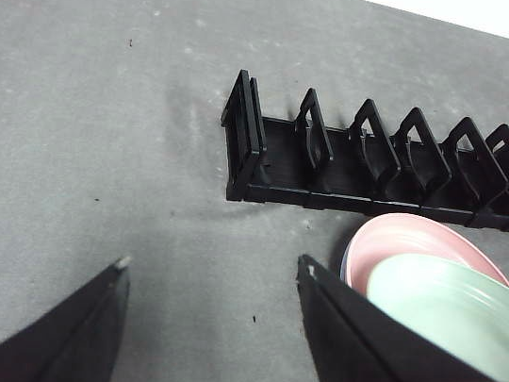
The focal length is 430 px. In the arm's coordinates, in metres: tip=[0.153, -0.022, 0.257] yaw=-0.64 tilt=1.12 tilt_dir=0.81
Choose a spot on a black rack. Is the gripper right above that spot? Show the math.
Black rack: pixel (330, 161)
Spot straight below the gripper: below the image
Offset right in the image ≈ 0.160 m
Offset up in the image ≈ 0.231 m
Image right, in the arm's axes = (cos(yaw), sin(yaw)) = (cos(-0.64), sin(-0.64)) = (0.802, -0.597)
Image up, in the arm's axes = (-sin(yaw), cos(yaw)) = (0.597, 0.802)
Move = offset right × image right + offset up × image up = 0.160 × (0.802, -0.597) + 0.231 × (0.597, 0.802) = (0.266, 0.090) m
New position = tip + move = (0.153, -0.022) + (0.266, 0.090) = (0.419, 0.068) m
Length of the move = √(0.266² + 0.090²) = 0.281 m
Lined up (within 0.02 m)? 0.281 ≥ 0.02, so no
